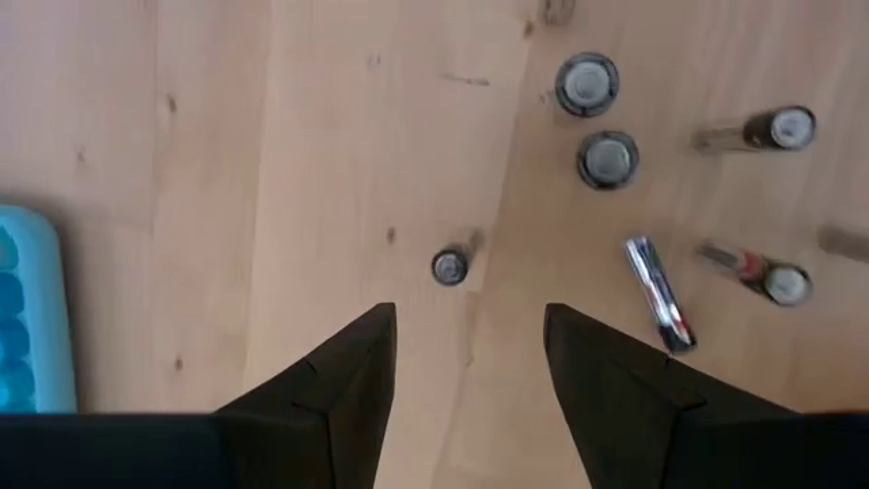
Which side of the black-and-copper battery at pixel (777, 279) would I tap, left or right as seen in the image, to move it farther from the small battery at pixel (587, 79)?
left
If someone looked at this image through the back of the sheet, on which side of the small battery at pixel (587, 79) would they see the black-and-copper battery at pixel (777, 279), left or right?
left
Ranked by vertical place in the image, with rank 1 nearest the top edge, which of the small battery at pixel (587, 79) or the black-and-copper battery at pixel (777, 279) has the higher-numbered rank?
the black-and-copper battery
